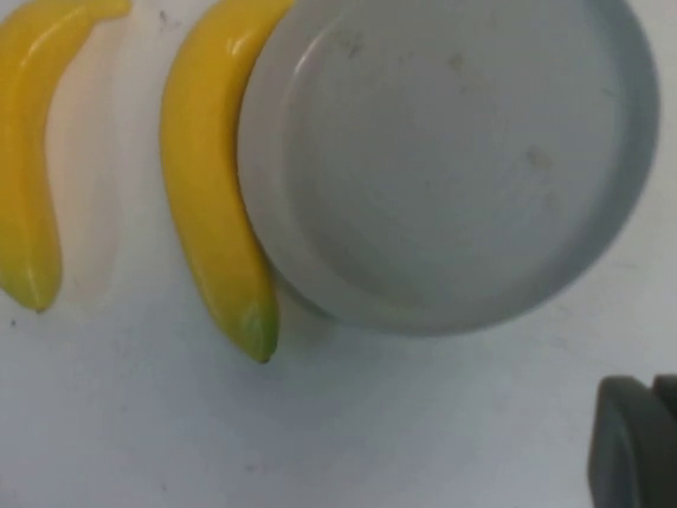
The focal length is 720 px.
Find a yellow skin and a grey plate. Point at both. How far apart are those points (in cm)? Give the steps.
Yellow skin: pixel (219, 52), depth ≈ 34.0 cm
Grey plate: pixel (445, 154), depth ≈ 32.6 cm
Gap in the image plane ≈ 11.7 cm
Depth gap = 34.0 - 32.6 = 1.4 cm
Distance = √(gap in the image plane² + depth gap²) = √(11.7² + 1.4²) = 11.8 cm
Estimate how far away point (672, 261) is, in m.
0.288
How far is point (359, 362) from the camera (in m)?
0.326
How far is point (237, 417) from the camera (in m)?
0.344
